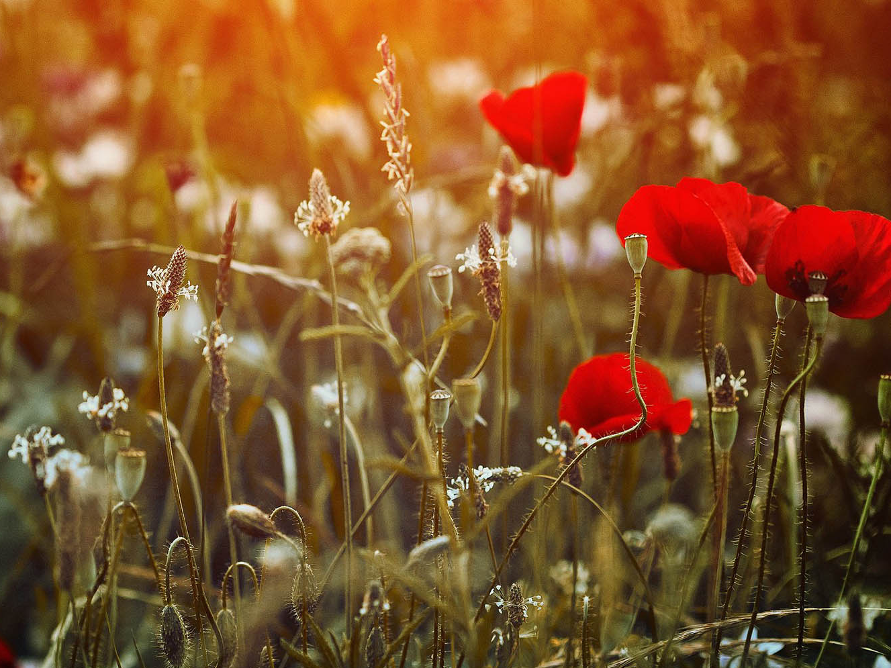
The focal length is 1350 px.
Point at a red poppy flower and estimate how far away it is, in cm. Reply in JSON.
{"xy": [704, 225], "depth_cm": 51.2}
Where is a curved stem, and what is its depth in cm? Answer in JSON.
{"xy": [855, 540], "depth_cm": 49.2}
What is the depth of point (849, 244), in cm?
50.3
